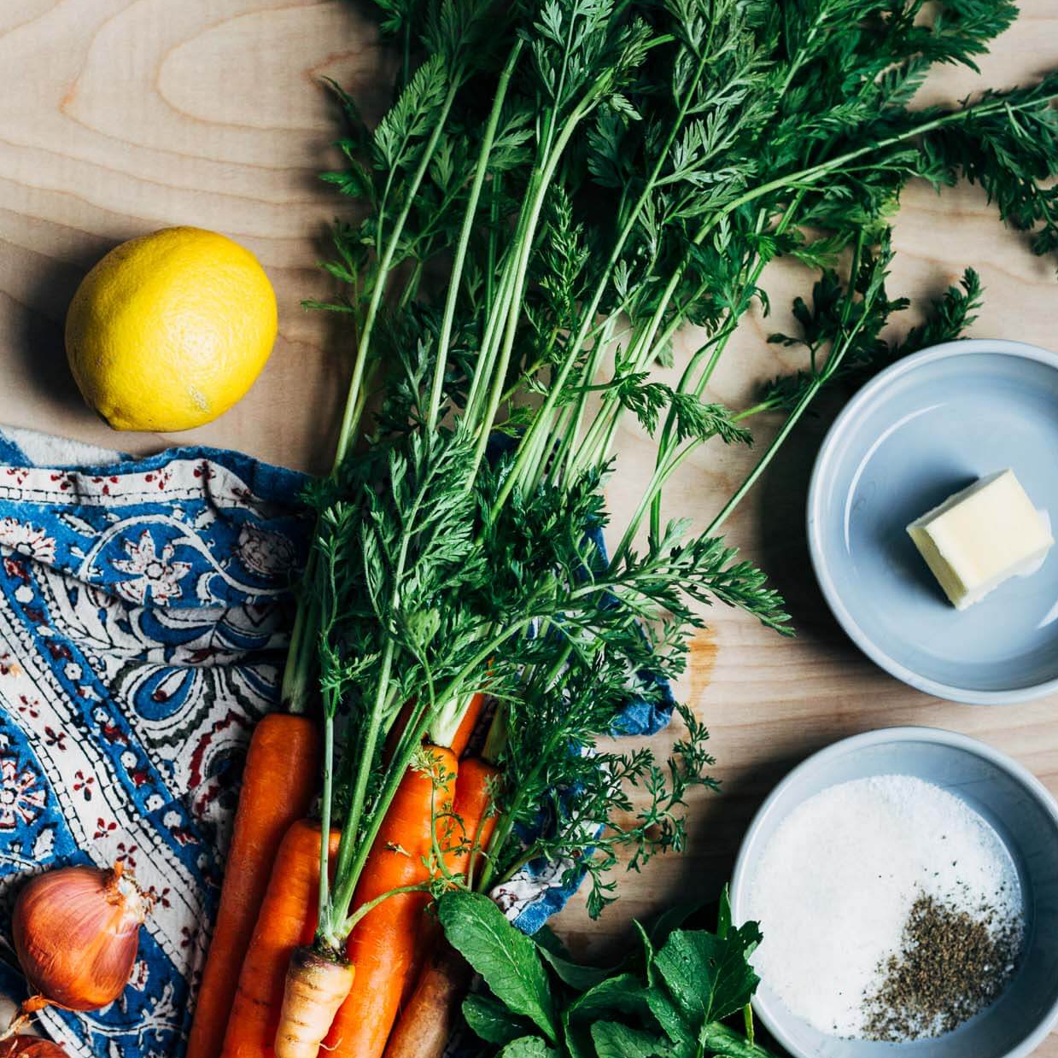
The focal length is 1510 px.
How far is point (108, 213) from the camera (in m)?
0.515
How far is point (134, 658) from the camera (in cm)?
52.2
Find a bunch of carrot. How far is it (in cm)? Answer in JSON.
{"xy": [274, 1050], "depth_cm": 50.5}
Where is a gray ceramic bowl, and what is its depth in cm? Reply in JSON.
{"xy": [942, 458], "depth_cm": 52.6}
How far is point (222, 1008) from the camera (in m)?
0.521
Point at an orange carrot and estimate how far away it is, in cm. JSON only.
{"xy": [409, 1030], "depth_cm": 51.2}
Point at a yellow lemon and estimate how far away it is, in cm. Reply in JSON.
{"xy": [171, 330], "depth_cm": 46.1}
